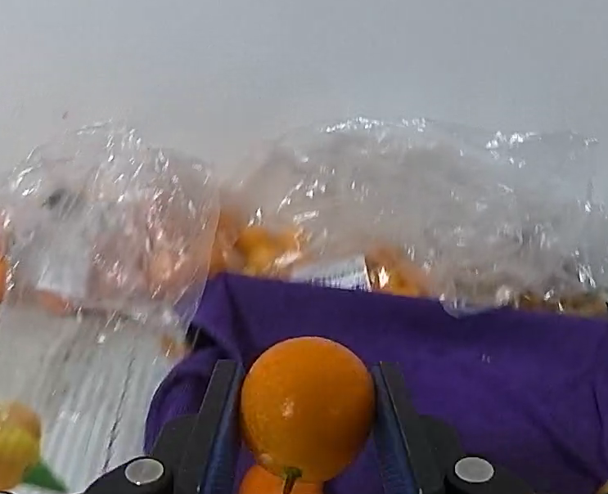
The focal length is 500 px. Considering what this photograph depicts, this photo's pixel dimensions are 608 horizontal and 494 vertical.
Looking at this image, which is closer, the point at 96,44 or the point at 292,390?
the point at 292,390

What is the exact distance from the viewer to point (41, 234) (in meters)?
0.315

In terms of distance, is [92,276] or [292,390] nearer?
[292,390]

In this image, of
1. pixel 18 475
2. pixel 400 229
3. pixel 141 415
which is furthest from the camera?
pixel 400 229

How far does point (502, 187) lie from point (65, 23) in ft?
1.269

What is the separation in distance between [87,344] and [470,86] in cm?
36.0

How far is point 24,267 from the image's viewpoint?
1.026 feet

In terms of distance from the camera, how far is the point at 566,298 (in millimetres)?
389

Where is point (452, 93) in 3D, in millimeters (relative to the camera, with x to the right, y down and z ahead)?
(124, -129, 398)

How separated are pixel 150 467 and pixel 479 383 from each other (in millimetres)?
303

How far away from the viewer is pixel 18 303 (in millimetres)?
326

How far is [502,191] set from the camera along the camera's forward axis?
39.1cm

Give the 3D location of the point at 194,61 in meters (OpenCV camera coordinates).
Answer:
(-0.088, -0.149, 0.380)

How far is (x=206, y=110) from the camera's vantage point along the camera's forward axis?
40.1cm

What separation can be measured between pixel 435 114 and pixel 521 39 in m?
0.102

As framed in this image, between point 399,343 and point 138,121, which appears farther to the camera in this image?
point 138,121

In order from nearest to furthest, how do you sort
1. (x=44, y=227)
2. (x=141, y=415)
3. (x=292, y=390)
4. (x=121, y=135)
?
(x=292, y=390) → (x=141, y=415) → (x=44, y=227) → (x=121, y=135)

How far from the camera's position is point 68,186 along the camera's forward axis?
0.325 meters

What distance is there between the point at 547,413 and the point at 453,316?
10.1 centimetres

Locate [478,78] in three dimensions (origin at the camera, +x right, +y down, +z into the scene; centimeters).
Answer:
(14.7, -14.3, 39.2)

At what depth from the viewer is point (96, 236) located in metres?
0.322

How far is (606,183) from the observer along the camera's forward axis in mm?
444

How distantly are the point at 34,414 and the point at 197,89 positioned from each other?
27.4cm
